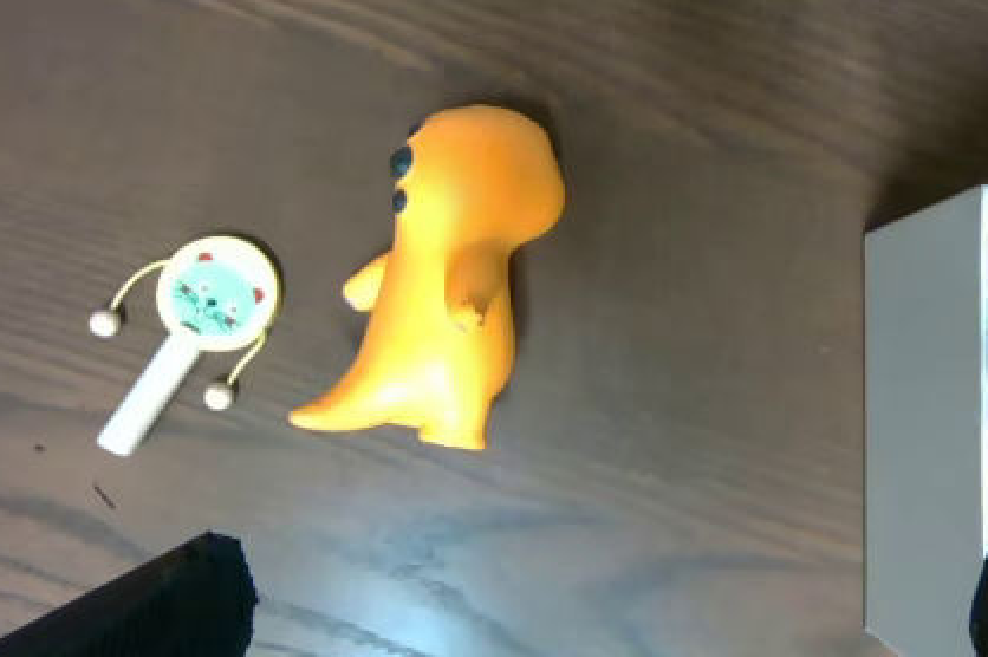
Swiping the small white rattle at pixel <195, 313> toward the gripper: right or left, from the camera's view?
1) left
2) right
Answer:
2
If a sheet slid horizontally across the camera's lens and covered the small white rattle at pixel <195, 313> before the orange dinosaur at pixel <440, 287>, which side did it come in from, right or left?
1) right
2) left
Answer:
2
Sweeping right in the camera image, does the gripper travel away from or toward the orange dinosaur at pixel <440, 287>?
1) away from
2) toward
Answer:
1
